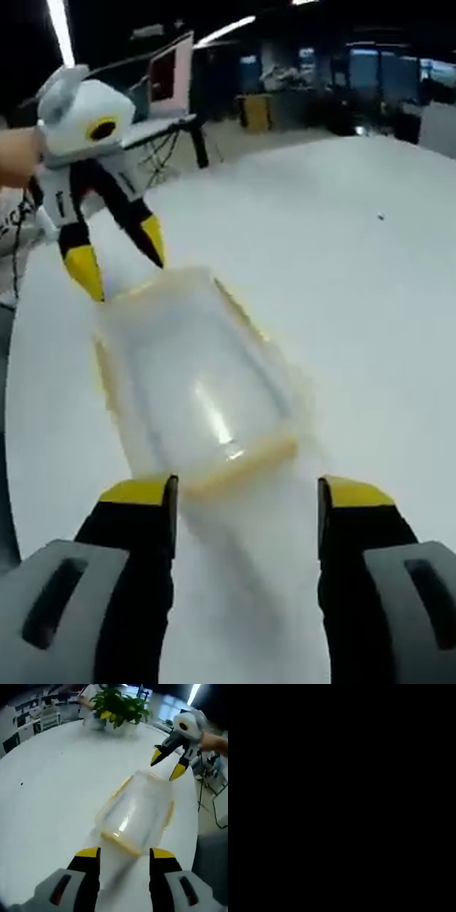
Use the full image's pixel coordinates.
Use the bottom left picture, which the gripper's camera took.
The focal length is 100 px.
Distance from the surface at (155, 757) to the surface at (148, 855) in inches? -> 9.5 inches
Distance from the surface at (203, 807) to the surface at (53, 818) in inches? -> 107.1 inches
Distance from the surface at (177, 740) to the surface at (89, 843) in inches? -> 13.0 inches
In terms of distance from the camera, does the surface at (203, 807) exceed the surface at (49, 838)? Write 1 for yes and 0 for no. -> 1
